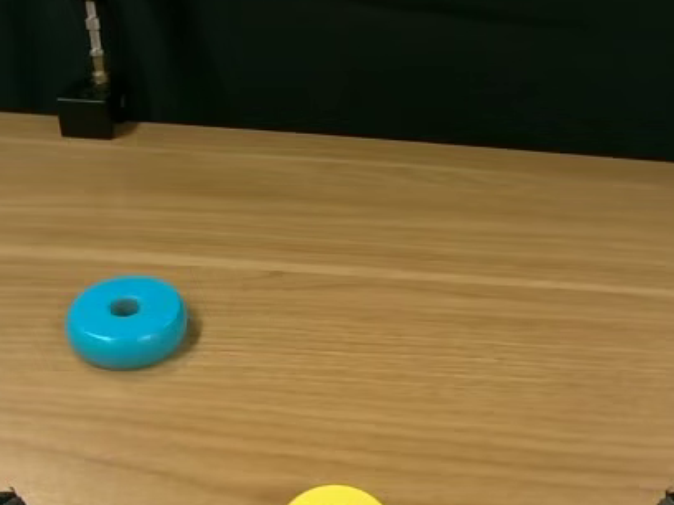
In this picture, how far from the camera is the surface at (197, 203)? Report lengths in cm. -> Roughly 48.3 cm from the viewpoint.
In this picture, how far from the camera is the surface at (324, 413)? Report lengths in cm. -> Roughly 31.1 cm from the viewpoint.
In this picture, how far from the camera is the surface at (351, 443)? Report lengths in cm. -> Roughly 29.5 cm from the viewpoint.
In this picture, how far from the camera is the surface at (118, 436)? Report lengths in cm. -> Roughly 28.9 cm from the viewpoint.
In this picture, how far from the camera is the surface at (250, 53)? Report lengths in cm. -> Roughly 69.3 cm from the viewpoint.
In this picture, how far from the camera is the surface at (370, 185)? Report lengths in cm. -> Roughly 53.2 cm from the viewpoint.
